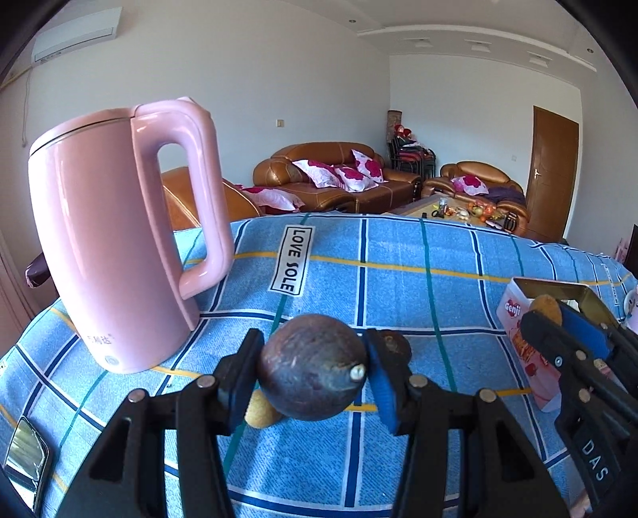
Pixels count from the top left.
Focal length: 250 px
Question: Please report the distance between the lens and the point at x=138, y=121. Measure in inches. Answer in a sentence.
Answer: The distance from the camera to the point at x=138, y=121 is 4.5 inches.

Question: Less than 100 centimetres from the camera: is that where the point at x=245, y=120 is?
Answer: no

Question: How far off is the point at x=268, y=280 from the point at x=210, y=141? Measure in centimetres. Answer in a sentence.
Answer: The estimated distance from the point at x=268, y=280 to the point at x=210, y=141 is 15.6 centimetres.

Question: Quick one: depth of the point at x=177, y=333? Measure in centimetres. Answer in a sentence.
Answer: The depth of the point at x=177, y=333 is 19.8 centimetres.

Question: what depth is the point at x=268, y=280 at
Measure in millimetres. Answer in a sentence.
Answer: The point at x=268, y=280 is at a depth of 261 millimetres.

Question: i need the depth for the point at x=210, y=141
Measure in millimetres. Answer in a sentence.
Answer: The point at x=210, y=141 sits 146 millimetres from the camera.

